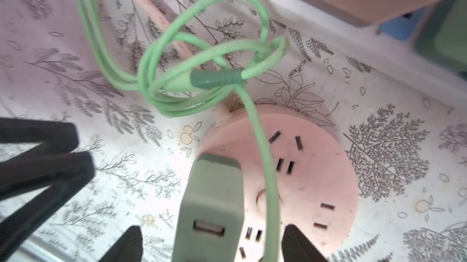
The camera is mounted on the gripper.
the pink round socket left/right from fingers (inches): 2.4 to the right
the pink round socket height off gripper centerline, wrist view (inches): 0.3 up
approach-axis distance from the gripper tips to the pink round socket (inches): 1.3
